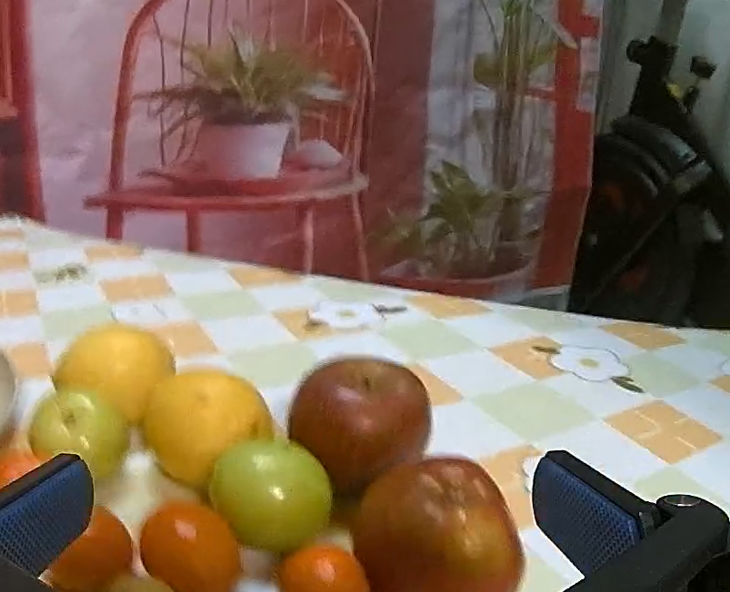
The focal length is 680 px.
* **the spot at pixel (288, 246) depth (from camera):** 43.7 inches
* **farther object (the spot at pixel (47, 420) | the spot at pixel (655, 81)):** The spot at pixel (655, 81)
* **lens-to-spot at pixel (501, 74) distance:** 46.2 inches
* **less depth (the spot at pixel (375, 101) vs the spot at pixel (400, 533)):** The spot at pixel (400, 533)
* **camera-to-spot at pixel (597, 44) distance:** 48.6 inches
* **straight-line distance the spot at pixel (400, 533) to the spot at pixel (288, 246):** 36.2 inches
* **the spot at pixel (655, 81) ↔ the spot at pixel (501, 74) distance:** 13.9 inches
